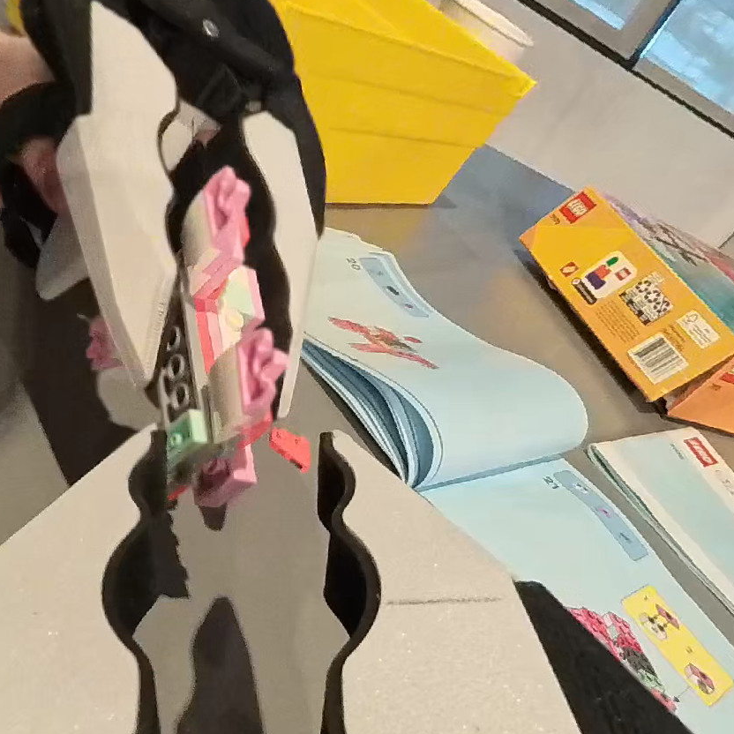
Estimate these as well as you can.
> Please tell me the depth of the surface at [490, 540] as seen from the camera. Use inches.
11.4 inches.
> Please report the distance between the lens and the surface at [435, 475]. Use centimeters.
28.7 centimeters.
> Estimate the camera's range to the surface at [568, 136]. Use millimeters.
3309 millimeters.
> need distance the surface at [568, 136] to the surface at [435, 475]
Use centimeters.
323.1 centimeters.
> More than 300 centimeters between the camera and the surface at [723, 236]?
Yes.
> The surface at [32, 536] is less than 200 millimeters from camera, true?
Yes.
